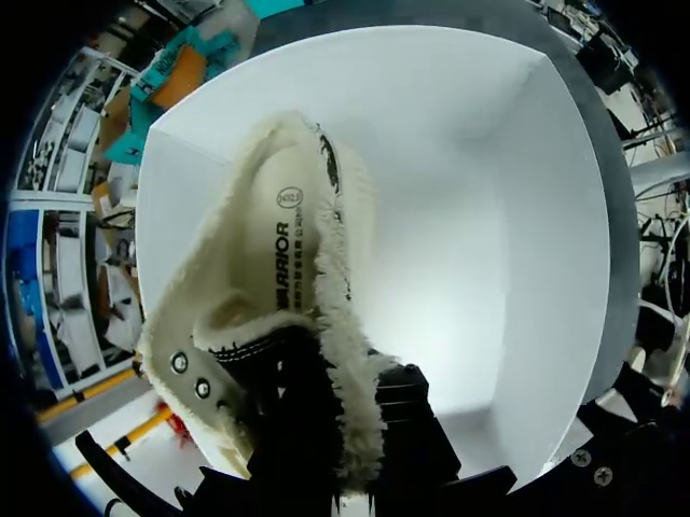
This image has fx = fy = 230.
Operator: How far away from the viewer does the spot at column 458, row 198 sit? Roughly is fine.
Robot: 20 cm
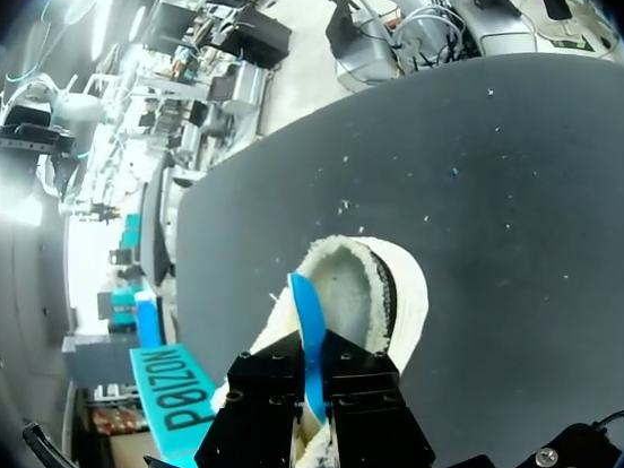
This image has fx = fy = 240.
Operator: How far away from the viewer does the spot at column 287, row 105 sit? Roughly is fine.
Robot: 150 cm
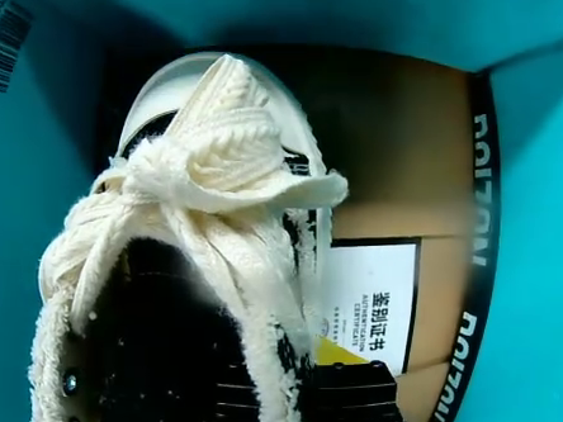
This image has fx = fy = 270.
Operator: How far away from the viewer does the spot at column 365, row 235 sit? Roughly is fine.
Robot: 17 cm
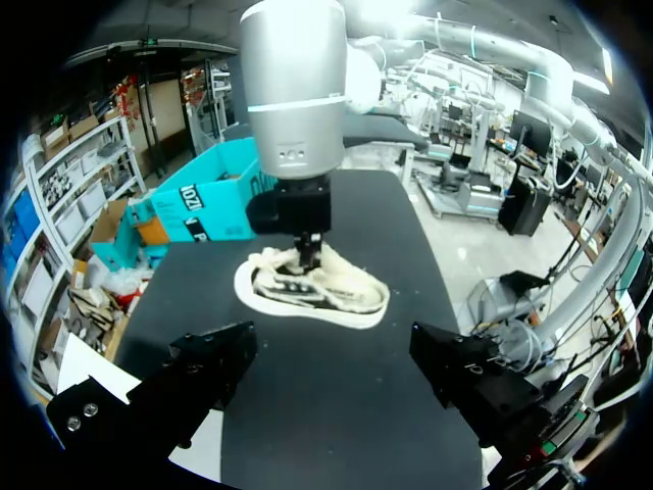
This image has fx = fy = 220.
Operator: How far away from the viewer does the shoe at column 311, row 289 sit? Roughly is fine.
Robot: 28 cm
